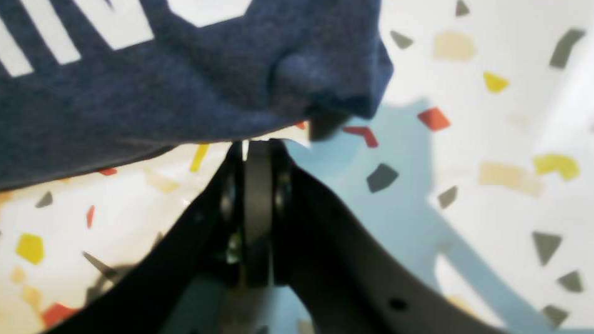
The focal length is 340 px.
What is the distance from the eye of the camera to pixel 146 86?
0.104 m

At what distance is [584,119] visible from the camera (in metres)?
0.121

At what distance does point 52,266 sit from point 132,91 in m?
0.073

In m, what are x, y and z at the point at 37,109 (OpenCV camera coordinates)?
(-0.085, -0.019, 0.104)

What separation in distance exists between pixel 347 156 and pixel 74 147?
96 millimetres

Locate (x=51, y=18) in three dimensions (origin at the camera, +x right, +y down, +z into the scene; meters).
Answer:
(-0.072, -0.043, 0.093)

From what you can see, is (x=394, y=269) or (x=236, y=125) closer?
(x=394, y=269)

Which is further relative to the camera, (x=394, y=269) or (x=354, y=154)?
(x=354, y=154)

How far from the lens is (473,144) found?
0.122m

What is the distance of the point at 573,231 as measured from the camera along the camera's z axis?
11.7 cm

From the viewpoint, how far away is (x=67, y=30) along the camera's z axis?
95 mm

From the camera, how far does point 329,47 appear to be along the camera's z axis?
10.3cm

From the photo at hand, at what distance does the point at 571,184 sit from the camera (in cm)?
11.9

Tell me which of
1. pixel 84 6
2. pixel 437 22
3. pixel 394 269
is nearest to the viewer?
pixel 394 269

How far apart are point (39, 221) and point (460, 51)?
6.60 inches

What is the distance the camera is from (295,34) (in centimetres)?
10.1

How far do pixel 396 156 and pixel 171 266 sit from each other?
0.284 feet
